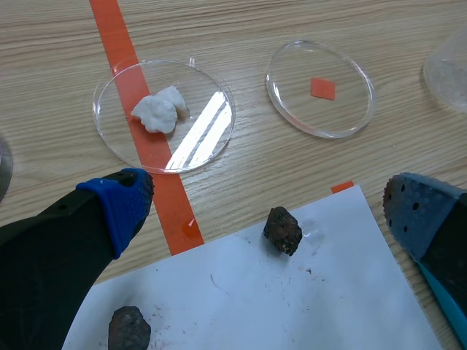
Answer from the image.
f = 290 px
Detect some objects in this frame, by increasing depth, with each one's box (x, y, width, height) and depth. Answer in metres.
dark brown rock: [108, 306, 43, 44], 0.132 m
dark brown rock: [263, 207, 39, 49], 0.166 m
white paper sheet: [63, 187, 378, 163], 0.177 m
white cotton ball: [131, 96, 46, 37], 0.179 m
white cotton ball: [155, 85, 35, 32], 0.188 m
clear petri dish: [93, 60, 142, 114], 0.194 m
clear petri dish: [266, 40, 110, 99], 0.235 m
clear plastic cup: [423, 24, 44, 88], 0.261 m

